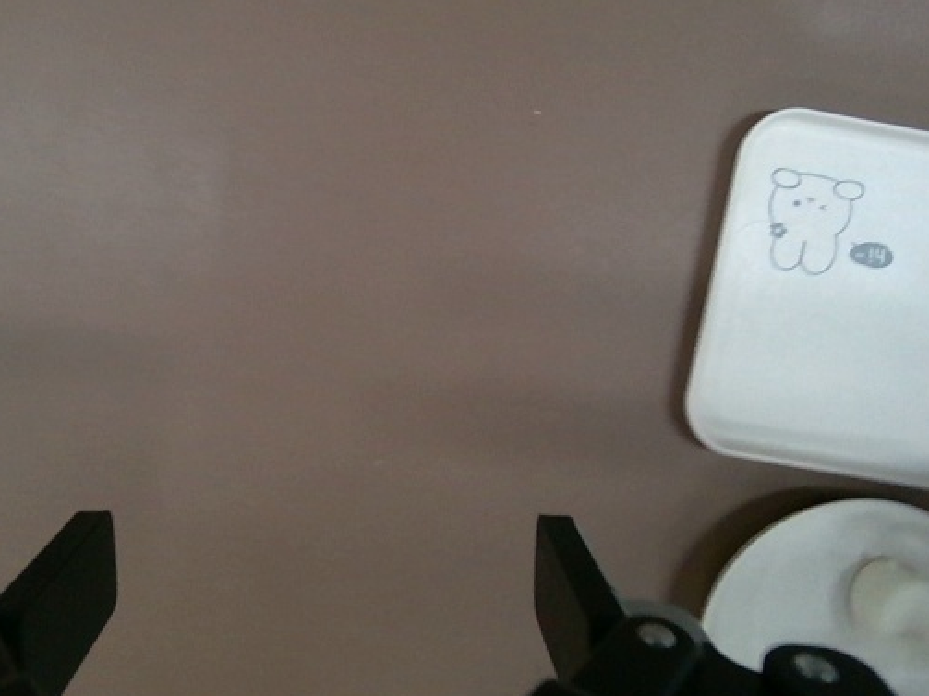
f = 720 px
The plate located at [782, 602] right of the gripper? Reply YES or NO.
YES
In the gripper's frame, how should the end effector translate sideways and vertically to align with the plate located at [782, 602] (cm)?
right: 28.3 and down: 17.3
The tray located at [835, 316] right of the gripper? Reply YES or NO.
YES
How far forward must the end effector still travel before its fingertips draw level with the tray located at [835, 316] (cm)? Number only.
29.4
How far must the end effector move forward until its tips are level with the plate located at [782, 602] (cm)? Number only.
29.1
